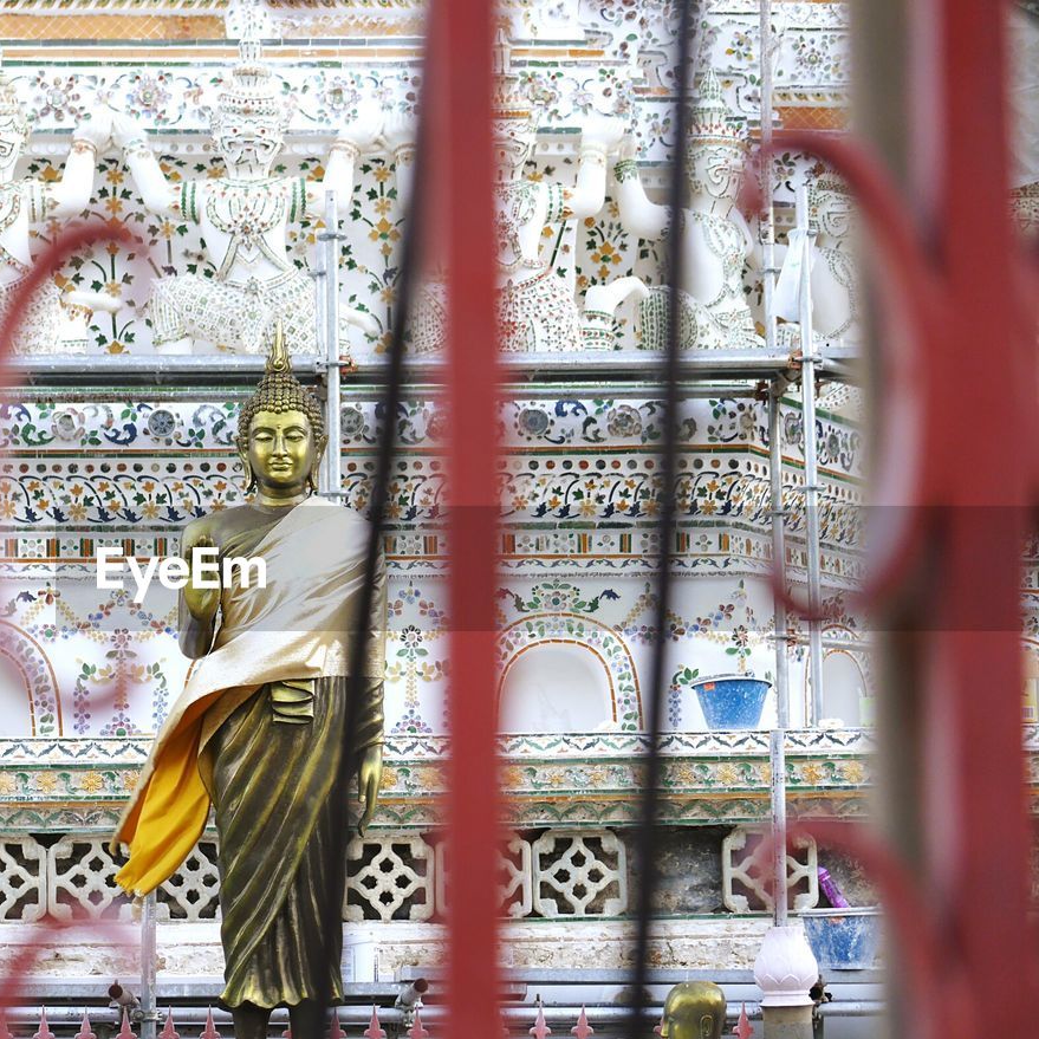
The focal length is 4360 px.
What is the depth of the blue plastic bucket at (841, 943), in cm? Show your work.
Edges: (807, 938), (881, 938)
True size ≈ 21.3 cm
Apparent size = 881 - 807 = 74 px
Distance = focal length · true size / apparent size = 4360 · 21.3 / 74 = 1255.0 cm
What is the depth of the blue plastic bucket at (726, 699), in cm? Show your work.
Edges: (691, 686), (771, 686)
True size ≈ 28.0 cm
Apparent size = 771 - 691 = 80 px
Distance = focal length · true size / apparent size = 4360 · 28.0 / 80 = 1526.0 cm
